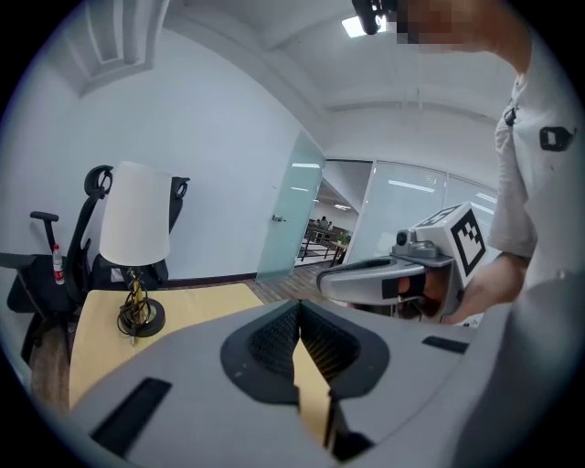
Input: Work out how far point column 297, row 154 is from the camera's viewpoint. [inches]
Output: Point column 297, row 154 sits about 73.3 inches away.
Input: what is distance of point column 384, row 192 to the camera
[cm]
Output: Roughly 172.5 centimeters from the viewpoint.
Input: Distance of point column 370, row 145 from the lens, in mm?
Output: Approximately 1858 millimeters.
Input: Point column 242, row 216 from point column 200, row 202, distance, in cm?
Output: ~50.2 centimeters
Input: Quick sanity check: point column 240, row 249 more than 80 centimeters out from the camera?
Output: Yes
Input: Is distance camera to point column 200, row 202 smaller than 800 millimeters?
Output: No
